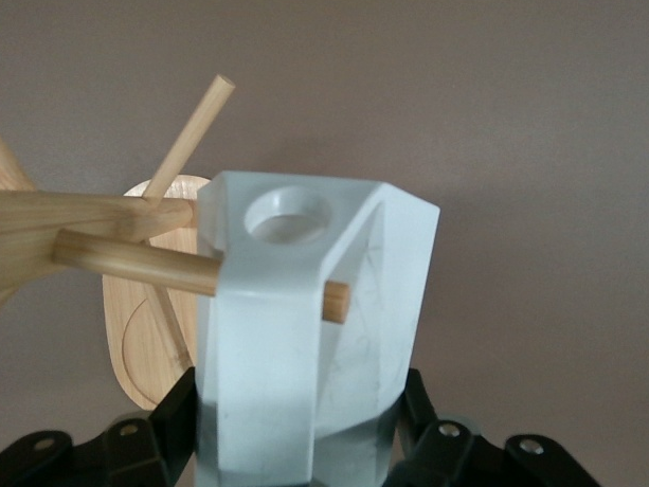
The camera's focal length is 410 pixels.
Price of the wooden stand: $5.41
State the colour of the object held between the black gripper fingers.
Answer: The object between the gripper fingers is white with a pale blue tint.
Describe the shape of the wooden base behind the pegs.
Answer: Flat with rounded ends
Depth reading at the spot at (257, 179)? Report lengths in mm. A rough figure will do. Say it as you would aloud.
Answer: One hundred thirty-four millimetres
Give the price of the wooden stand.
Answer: $5.41
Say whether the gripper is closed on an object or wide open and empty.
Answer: Closed on an object
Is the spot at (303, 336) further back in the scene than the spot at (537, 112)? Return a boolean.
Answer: False
